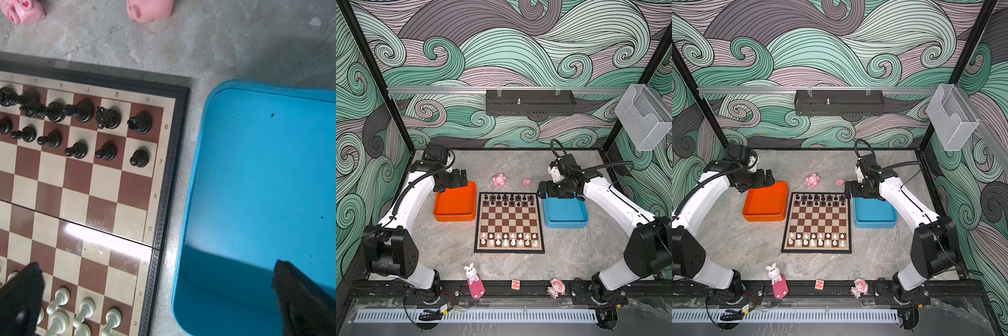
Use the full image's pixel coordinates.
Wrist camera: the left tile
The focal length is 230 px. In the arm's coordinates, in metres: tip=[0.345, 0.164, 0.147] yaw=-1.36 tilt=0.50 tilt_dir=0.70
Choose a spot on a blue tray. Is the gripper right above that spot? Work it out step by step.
Blue tray: pixel (320, 171)
Spot straight below the gripper: (181, 212)
Error right in the picture ≈ 0.109 m
Error up in the picture ≈ 0.024 m
Picture right, in the arm's axes = (cos(yaw), sin(yaw)) = (cos(-1.36), sin(-1.36)) = (0.209, -0.978)
Picture up, in the arm's axes = (-sin(yaw), cos(yaw)) = (0.978, 0.209)
Move = error right × picture right + error up × picture up = 0.109 × (0.209, -0.978) + 0.024 × (0.978, 0.209) = (0.046, -0.102) m
Target = tip + move = (0.345, 0.164) + (0.046, -0.102) = (0.391, 0.062) m
Distance to move = √(0.046² + (-0.102)²) = 0.112 m
Lined up (within 0.02 m)? 0.112 ≥ 0.02, so no
